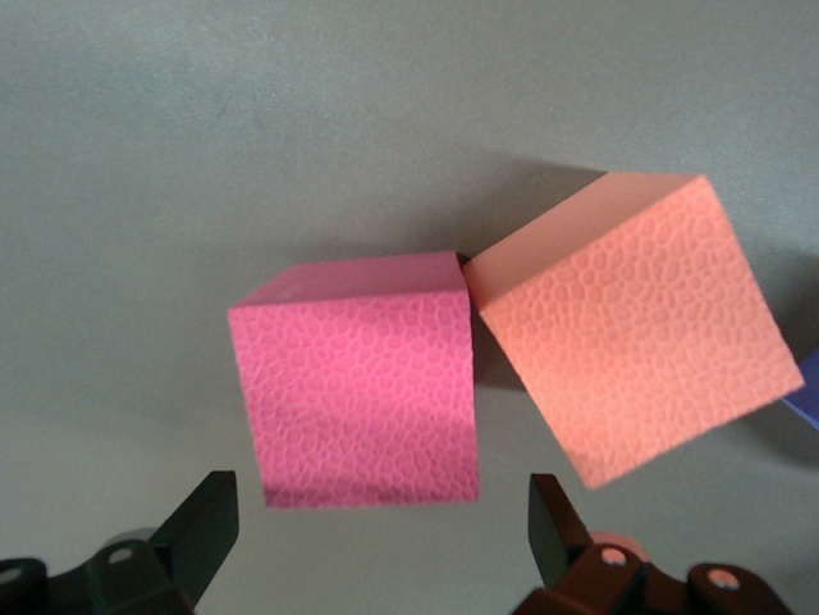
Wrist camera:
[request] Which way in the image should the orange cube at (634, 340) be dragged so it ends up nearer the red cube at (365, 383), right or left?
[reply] left
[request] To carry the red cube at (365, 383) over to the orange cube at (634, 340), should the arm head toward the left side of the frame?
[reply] no
